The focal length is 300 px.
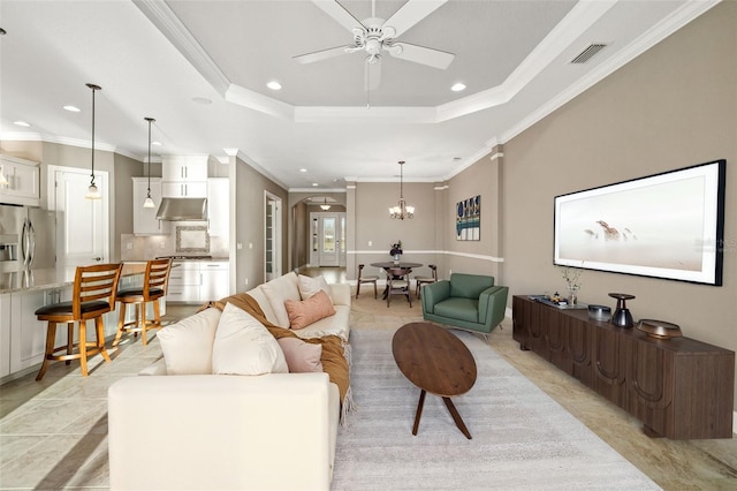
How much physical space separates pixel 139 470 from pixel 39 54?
11.8 ft

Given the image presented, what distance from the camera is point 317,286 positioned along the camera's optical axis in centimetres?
346

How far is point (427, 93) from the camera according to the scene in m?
3.61

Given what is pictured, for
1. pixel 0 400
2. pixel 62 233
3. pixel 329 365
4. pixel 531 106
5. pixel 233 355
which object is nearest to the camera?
pixel 233 355

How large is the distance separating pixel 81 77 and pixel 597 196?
5.32m

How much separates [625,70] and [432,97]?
1851mm

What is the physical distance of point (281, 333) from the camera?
1.93m

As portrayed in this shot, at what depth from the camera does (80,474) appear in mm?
1628

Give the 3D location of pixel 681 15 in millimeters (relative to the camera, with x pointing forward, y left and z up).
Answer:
(2117, -2218, 1630)

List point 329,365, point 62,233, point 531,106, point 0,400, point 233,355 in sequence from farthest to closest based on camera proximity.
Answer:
point 62,233 → point 531,106 → point 0,400 → point 329,365 → point 233,355

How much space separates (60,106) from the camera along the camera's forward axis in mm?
3730

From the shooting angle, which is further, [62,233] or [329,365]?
[62,233]

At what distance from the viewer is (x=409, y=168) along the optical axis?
6852 millimetres

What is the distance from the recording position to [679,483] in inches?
62.1

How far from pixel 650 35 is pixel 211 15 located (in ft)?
11.2

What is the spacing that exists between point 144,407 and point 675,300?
3.38 metres

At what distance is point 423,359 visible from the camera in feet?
7.11

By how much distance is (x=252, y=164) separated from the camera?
6.14 m

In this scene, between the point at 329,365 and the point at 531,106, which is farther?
the point at 531,106

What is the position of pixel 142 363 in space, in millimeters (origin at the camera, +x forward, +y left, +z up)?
(3084, 2338, -1220)

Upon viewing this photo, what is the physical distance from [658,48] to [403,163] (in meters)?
4.26

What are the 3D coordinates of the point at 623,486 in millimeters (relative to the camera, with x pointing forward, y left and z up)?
(1541, -1317, -1246)

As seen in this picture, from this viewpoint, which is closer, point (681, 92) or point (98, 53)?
point (681, 92)
